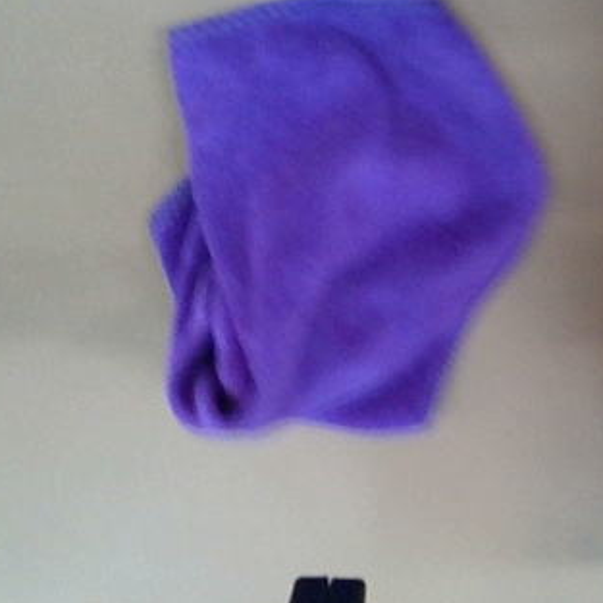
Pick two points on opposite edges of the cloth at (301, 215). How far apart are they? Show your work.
Physical size ~ 14.7 cm
Edge pixels: (153, 217), (540, 212)
Size in pixels = sqrt((540 - 153)**2 + (217 - 212)**2) = 387 px
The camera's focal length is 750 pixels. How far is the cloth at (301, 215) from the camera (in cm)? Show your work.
Depth = focal length * physical size / size in pixels = 750 * 14.7 / 387 = 28.5 cm
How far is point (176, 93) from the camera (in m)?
0.259
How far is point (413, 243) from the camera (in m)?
0.281
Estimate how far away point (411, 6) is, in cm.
24.0
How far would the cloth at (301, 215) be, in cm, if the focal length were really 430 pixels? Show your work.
Depth = focal length * physical size / size in pixels = 430 * 14.7 / 387 = 16.3 cm
